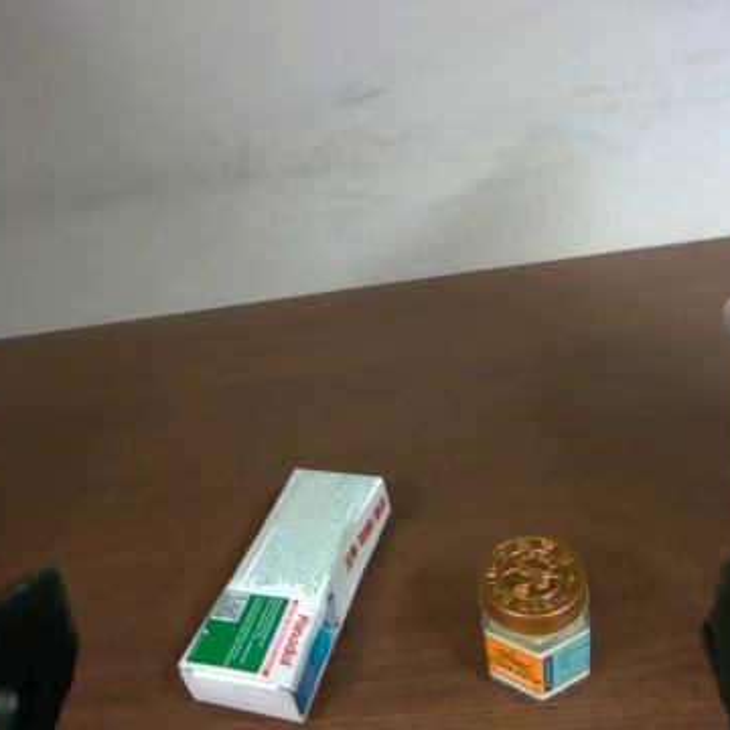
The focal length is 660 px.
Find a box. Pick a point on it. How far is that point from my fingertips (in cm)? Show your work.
Where the fingertips would meet: pixel (392, 599), depth ≈ 9.5 cm
Box: pixel (254, 662), depth ≈ 25.1 cm
Ahead = object depth - fingertip depth = 25.1 - 9.5 = 15.6 cm
Right of the fingertips ≈ -5.4 cm
Down from the fingertips ≈ 7.9 cm
Distance = √(ahead² + right² + down²) = √(15.6² + (-5.4)² + 7.9²) = 18.3 cm
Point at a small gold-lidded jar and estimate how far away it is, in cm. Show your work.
Pixel: (532, 576)
Opposite edges: (483, 620), (586, 615)
Apparent span = √((586 - 483)² + (620 - 615)²) = 103 px
Actual span ≈ 3.7 cm
Distance = focal length · actual span / apparent span = 660 · 3.7 / 103 = 23.7 cm
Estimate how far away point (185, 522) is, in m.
0.375
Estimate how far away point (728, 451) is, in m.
0.354
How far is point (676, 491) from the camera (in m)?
0.335
